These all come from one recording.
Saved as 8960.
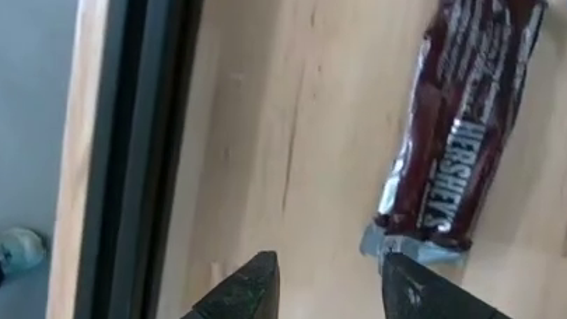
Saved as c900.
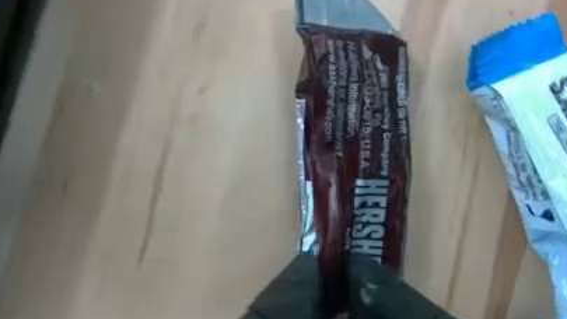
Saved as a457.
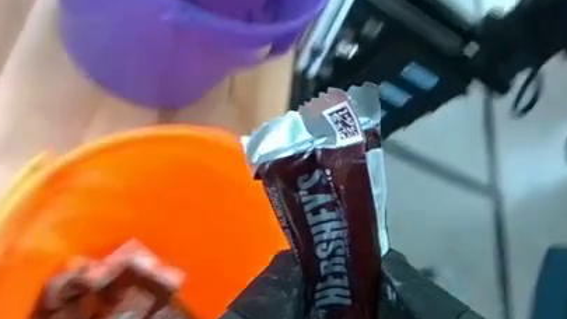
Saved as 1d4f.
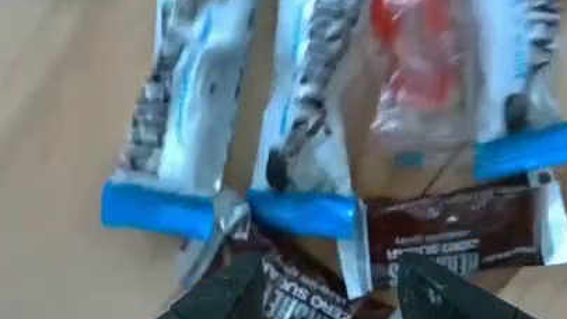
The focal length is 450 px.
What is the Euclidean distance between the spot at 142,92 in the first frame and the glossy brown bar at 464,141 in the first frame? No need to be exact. 0.09 m
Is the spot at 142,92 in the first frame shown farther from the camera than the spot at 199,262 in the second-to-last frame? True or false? false
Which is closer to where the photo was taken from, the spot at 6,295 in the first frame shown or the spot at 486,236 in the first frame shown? the spot at 486,236 in the first frame shown
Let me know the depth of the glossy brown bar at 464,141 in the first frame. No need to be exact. 0.12 m
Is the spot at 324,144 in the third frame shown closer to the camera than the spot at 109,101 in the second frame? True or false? true
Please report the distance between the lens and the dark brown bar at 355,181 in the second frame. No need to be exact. 0.10 m
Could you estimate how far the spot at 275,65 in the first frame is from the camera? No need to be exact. 0.14 m
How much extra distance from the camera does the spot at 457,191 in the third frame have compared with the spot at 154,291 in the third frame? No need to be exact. 1.70 m
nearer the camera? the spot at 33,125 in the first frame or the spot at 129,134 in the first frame the spot at 129,134 in the first frame
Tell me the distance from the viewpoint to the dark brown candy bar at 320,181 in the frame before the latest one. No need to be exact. 0.09 m
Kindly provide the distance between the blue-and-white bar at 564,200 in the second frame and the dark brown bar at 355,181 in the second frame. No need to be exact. 0.05 m
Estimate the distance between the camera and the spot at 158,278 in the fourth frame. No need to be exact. 0.14 m
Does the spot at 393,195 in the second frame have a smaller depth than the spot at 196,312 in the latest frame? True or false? false
